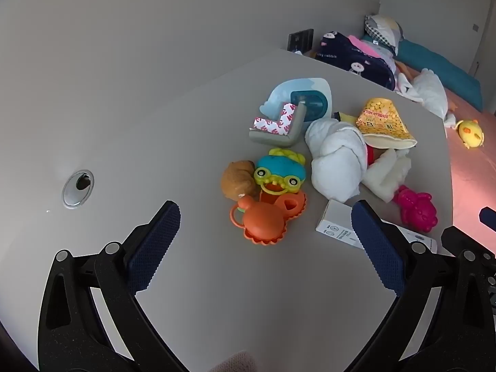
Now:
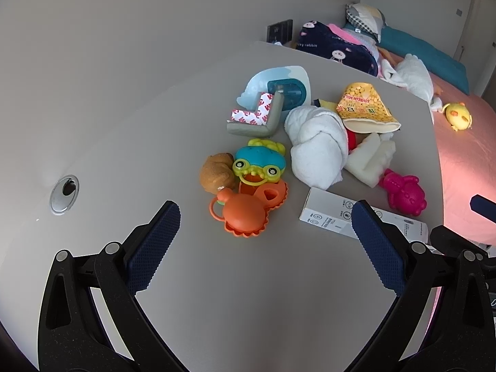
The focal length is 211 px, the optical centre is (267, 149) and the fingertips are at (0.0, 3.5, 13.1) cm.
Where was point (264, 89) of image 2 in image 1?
[287, 100]
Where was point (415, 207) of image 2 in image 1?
[426, 224]
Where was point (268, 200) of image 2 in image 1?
[288, 210]
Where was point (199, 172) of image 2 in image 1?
[220, 178]
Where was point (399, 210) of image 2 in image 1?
[412, 225]
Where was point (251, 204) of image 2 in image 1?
[271, 213]
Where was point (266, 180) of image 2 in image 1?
[286, 190]
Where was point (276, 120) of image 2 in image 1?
[298, 131]
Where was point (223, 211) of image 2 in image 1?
[243, 218]
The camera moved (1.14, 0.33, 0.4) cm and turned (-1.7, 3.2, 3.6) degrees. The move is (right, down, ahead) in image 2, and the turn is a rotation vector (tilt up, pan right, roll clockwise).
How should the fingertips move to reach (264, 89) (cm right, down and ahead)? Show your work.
Match in image 1: (287, 100)
Lens distortion: small
Corrected for the turn = (287, 100) rotated by (1.7, -3.2, -3.6) degrees = (272, 93)
Disparity in x = 272 − 264 = 8 px, too small to triangulate
Depth by eye ≈ 27.6 cm
Right of the camera ≈ -0.4 cm
Down from the camera ≈ -8.0 cm
From the fingertips = (right, down, depth) − fingertips = (-0.4, -8.0, 27.6) − (0.0, 3.5, 13.1) = (-0.4, -11.5, 14.5) cm
Is that point where the fingertips would close? no
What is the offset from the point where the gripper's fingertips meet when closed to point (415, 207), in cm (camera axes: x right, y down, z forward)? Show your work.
Match in image 1: (426, 224)
Lens distortion: too large to triangulate
Depth by eye ≈ 18.4 cm
Right of the camera ≈ 16.3 cm
Down from the camera ≈ 6.4 cm
From the fingertips = (right, down, depth) − fingertips = (16.3, 6.4, 18.4) − (0.0, 3.5, 13.1) = (16.3, 2.9, 5.3) cm
Is that point where the fingertips would close? no
